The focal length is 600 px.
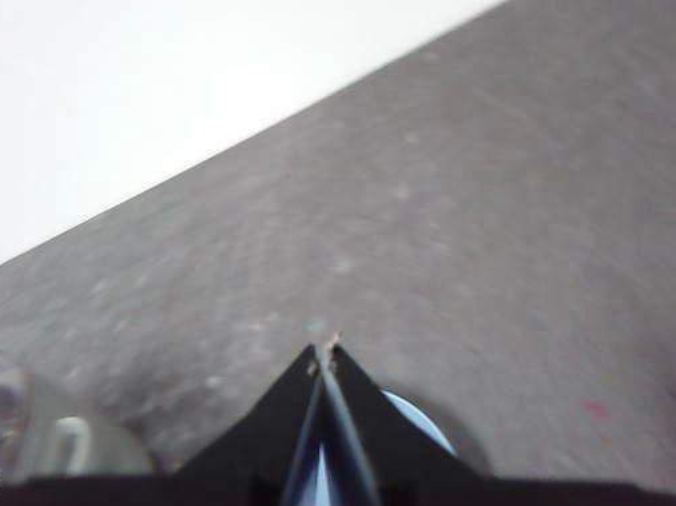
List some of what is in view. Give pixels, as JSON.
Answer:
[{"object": "plate", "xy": [420, 426]}]

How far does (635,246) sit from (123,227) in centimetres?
65.6

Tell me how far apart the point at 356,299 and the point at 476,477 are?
1.310 feet

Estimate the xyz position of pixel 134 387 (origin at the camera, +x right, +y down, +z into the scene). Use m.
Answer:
(-0.186, 0.123, 0.547)

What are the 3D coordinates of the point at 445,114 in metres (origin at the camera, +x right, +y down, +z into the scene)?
(0.106, -0.137, 0.593)

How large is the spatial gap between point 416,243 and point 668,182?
0.18m

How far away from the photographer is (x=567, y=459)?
0.31 meters

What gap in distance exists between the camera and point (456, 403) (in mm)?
365

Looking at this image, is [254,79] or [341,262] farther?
[254,79]

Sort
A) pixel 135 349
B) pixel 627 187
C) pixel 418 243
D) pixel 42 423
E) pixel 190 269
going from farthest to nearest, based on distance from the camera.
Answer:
pixel 190 269 → pixel 135 349 → pixel 418 243 → pixel 627 187 → pixel 42 423

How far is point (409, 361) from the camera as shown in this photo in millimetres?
405

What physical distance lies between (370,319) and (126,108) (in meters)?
0.52

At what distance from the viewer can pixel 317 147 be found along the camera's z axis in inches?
27.06

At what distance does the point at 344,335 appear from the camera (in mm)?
454

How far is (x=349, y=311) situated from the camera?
0.47 metres

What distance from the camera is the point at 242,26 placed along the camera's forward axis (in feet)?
2.38

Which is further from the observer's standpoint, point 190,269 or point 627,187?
point 190,269

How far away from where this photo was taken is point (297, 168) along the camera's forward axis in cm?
67.6
